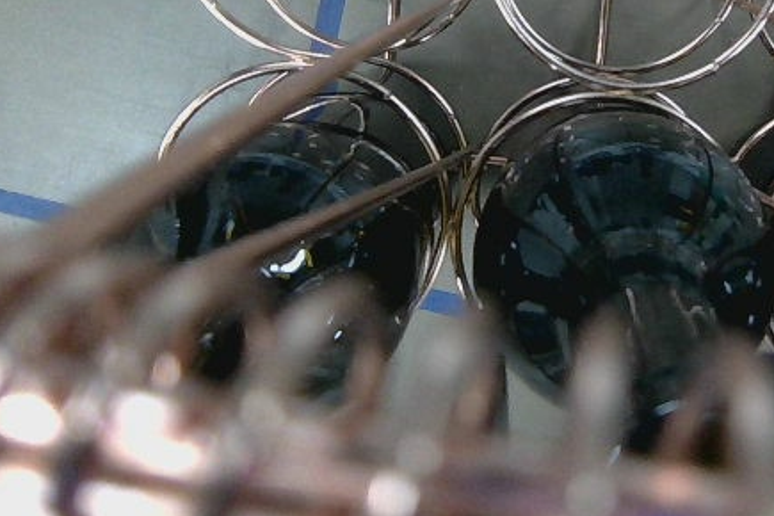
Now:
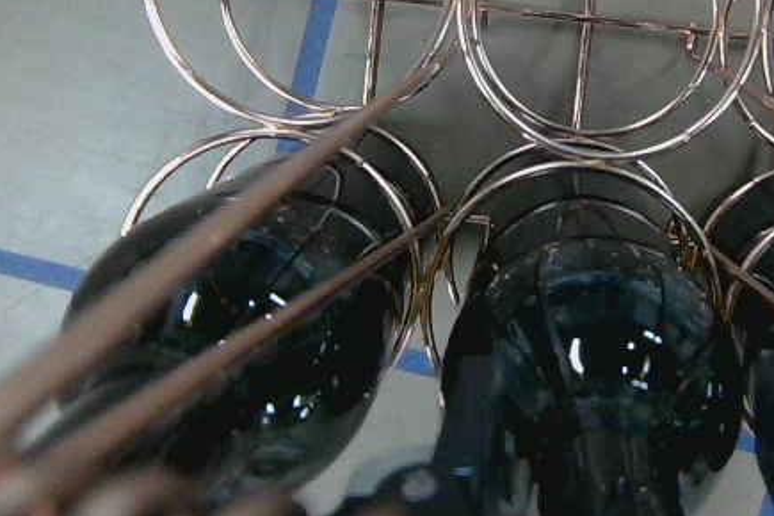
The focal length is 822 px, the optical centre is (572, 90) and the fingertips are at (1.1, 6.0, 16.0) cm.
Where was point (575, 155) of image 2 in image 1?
[602, 85]
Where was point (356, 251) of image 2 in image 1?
[387, 178]
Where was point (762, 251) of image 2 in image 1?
out of view
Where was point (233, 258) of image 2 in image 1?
[264, 186]
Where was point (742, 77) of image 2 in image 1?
[772, 5]
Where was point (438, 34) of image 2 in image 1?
out of view
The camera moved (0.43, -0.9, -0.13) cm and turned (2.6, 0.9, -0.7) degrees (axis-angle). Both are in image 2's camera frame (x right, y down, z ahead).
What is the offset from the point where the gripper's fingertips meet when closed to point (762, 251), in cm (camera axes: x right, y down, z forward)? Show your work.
Match in image 1: out of view, so can't triangulate
Depth by eye ≈ 25.9 cm
Right of the camera = (x − centre x) × depth ÷ focal length = (762 − 572) × 25.9 ÷ 822 = 6.0 cm
Down from the camera = (y − centre y) × depth ÷ focal length = (251 − 90) × 25.9 ÷ 822 = 5.1 cm
Offset = (right, down, depth) − fingertips = (6.0, 5.1, 25.9) − (1.1, 6.0, 16.0) = (4.9, -0.9, 9.9) cm
Between the fingers? no
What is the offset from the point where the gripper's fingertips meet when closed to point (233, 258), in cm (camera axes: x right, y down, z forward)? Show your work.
Match in image 1: (264, 186)
Lens distortion: small
Corrected for the turn = (264, 186) rotated by (-2.6, -0.9, 0.7) degrees = (246, 221)
Shift in y = 221 − 258 = -37 px
Pixels from centre = 221 − 90 = 131 px
Depth = (focal length × move down − pixels from centre × move ahead) ÷ shift = (822 × (-0.9) − 131 × (-0.13)) ÷ (-37) = (-739.8 − (-17.03)) ÷ (-37) = -722.77 ÷ (-37) = 19.5 cm
Right of the camera = (x − centre x) × depth ÷ focal length = (233 − 572) × 19.5 ÷ 822 = -8.0 cm
Down from the camera = (y − centre y) × depth ÷ focal length = (258 − 90) × 19.5 ÷ 822 = 4.0 cm
Offset = (right, down, depth) − fingertips = (-8.0, 4.0, 19.5) − (1.1, 6.0, 16.0) = (-9.1, -2.0, 3.5) cm
Between the fingers? no
